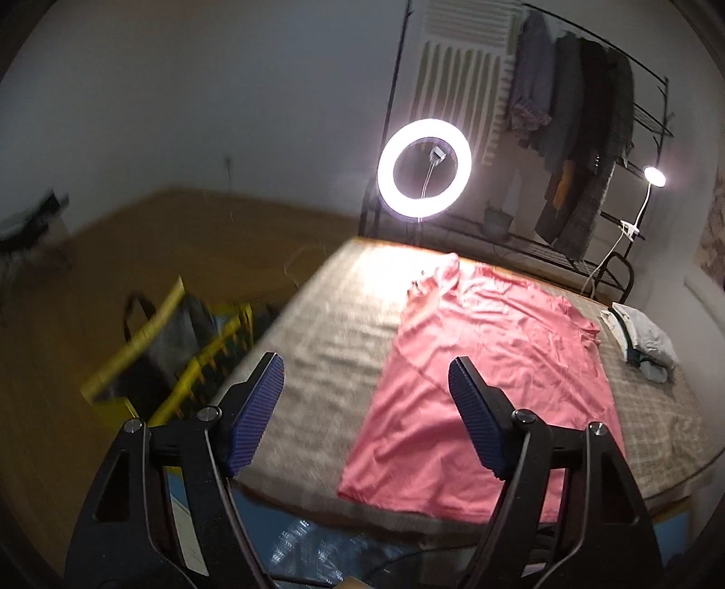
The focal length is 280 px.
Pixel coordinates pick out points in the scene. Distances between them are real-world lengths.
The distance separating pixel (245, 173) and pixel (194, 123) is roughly 66.1 cm.
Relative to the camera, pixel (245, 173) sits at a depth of 167.3 cm.
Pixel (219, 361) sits 40.7 cm from the camera.
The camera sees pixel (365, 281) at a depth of 56.4 cm.
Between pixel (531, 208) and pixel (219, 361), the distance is 161.3 cm.
